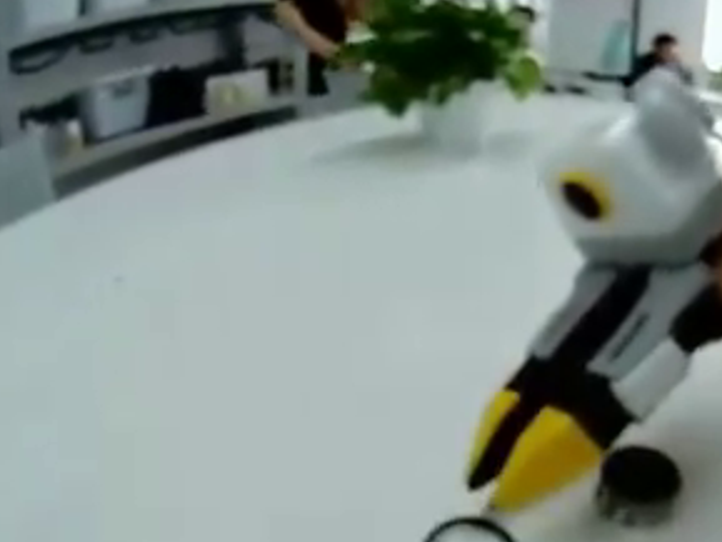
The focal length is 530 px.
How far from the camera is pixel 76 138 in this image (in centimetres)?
190.1

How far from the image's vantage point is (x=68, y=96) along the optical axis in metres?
2.10

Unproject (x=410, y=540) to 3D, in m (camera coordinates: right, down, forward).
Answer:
(0.019, 0.123, 0.221)

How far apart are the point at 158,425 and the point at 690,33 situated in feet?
16.56

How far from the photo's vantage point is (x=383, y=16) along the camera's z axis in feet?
2.85

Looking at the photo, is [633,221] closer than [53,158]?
Yes

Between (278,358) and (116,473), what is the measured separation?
0.14 meters

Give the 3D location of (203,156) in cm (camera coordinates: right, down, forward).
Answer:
(-35.4, -26.0, 113.3)

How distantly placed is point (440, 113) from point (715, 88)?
368.7 centimetres

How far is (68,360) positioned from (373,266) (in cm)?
29.1

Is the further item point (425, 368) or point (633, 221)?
point (425, 368)

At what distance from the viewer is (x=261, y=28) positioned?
270.6cm

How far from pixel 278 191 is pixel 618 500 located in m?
0.66

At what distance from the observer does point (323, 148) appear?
1036 millimetres

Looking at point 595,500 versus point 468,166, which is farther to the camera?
point 468,166

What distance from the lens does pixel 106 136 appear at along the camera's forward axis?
2085mm

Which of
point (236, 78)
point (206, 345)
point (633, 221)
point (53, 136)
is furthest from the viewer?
point (236, 78)

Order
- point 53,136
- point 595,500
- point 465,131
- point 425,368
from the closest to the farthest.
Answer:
point 595,500, point 425,368, point 465,131, point 53,136

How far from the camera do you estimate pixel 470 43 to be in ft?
2.64

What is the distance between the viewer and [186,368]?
373 mm

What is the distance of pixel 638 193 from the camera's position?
7.58 inches

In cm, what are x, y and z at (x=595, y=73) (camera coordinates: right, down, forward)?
(85.4, -80.3, 182.6)

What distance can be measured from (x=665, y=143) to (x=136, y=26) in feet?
8.14
